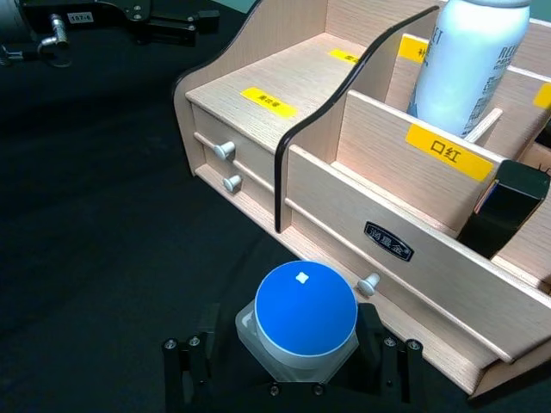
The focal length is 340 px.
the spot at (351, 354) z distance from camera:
21.3 centimeters.
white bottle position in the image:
(468, 64)
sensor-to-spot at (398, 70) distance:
25.2 centimeters.
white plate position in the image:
White plate not found.
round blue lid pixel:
(301, 314)
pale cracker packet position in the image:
Not in the image.
